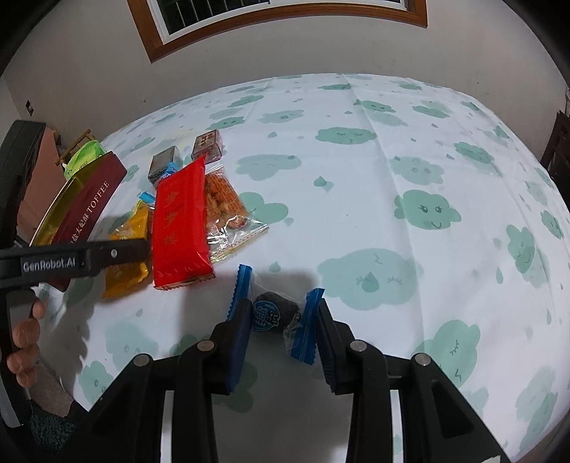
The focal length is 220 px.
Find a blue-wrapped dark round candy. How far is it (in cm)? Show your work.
Position in the image: (274, 312)
Endpoints: (275, 331), (278, 294)
Size in the image = √((278 − 275)² + (331 − 294)²) = 37 px
Real size ≈ 2.0 cm
Distance = focal length × real size / size in the image = 220 × 2.0 / 37 = 11.9 cm
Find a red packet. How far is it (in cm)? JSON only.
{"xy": [181, 256], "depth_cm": 14.0}
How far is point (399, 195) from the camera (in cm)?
16.3
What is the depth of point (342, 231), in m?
0.154
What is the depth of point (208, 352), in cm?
7.2
